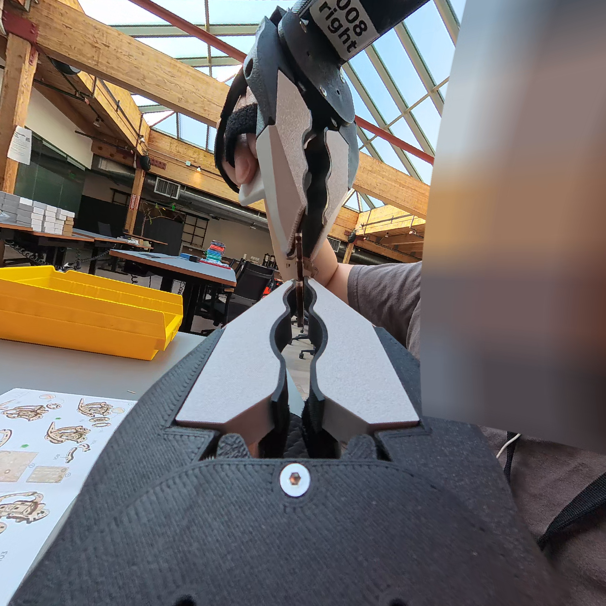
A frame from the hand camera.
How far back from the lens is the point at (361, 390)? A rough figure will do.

7 cm

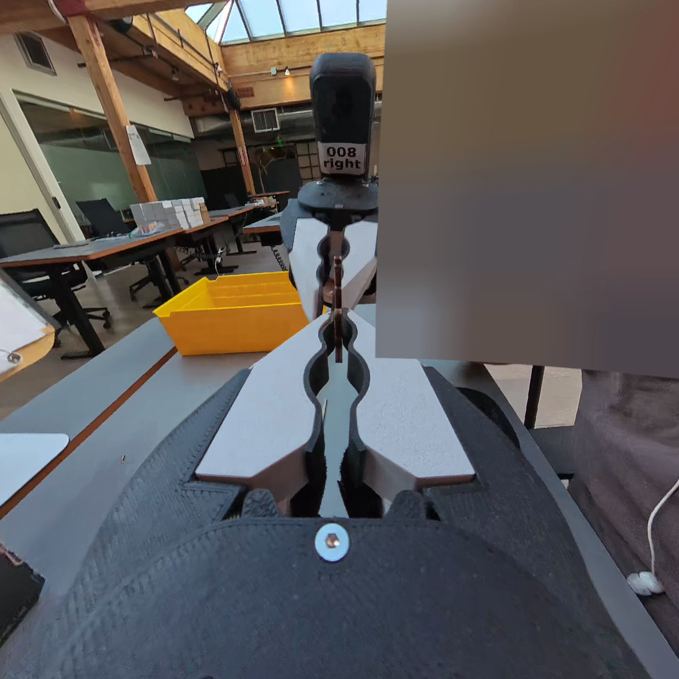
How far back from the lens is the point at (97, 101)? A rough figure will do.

483 cm

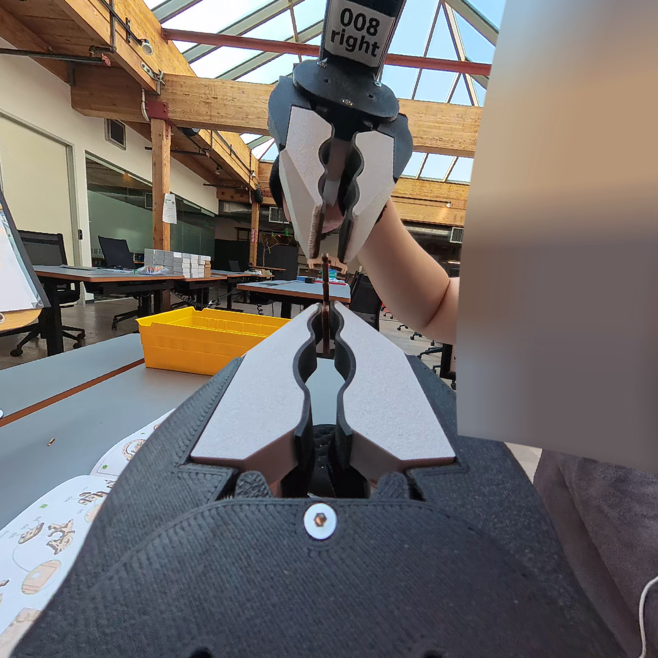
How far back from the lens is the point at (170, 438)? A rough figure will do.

7 cm

